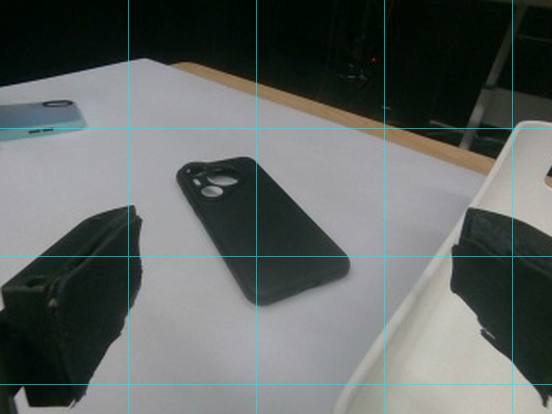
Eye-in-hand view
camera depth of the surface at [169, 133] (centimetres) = 41.4
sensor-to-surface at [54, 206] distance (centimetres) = 29.1
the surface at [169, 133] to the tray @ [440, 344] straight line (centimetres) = 33.1
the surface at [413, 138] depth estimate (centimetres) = 50.2
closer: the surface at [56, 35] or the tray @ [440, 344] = tray @ [440, 344]
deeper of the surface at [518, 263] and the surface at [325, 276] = surface at [325, 276]
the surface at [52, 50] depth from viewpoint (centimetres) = 110.3
